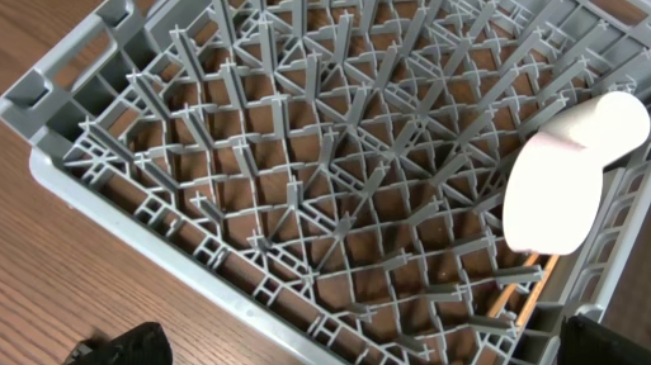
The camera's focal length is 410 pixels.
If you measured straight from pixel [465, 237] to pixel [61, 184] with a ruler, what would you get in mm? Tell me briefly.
From pixel [465, 237] to pixel [61, 184] it is 375 mm.
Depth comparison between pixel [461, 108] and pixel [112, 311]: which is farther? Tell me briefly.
Of pixel [461, 108] and pixel [112, 311], the one with the larger depth is pixel [461, 108].
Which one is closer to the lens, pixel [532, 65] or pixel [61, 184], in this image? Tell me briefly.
Of pixel [532, 65] and pixel [61, 184], nearest the camera position is pixel [61, 184].
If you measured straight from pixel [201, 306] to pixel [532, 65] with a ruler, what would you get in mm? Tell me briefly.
A string stretched from pixel [201, 306] to pixel [532, 65] would measure 450 mm.
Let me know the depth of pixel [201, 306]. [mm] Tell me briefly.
The camera sees pixel [201, 306] at a depth of 390 mm.
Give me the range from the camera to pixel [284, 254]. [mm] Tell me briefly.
From the lens, pixel [284, 254] is about 397 mm away.
